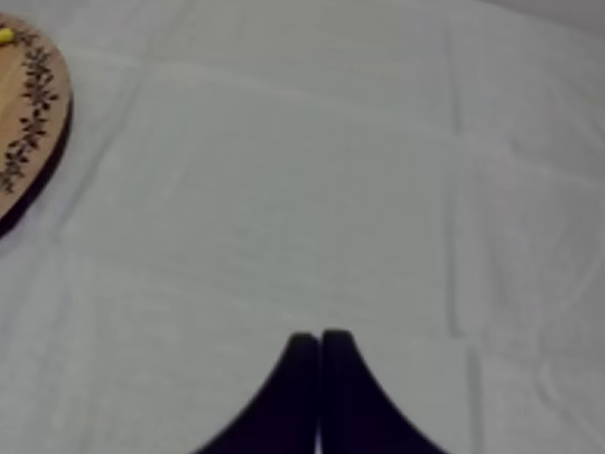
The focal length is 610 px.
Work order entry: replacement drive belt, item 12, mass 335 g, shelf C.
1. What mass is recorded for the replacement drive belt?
335 g
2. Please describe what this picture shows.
A creased, pale cloth covers a flat surface, with part of a round, patterned wooden object at the upper left and the dark tips of a gripper at the bottom.
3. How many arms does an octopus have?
Eight arms
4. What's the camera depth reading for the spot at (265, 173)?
approximately 37.1 cm
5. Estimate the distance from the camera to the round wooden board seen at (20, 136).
approximately 33.6 cm
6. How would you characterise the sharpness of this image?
The image is rather soft and blurry.
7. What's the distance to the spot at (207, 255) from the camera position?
approximately 32.2 cm
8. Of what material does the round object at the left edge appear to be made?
It appears to be made of wood.
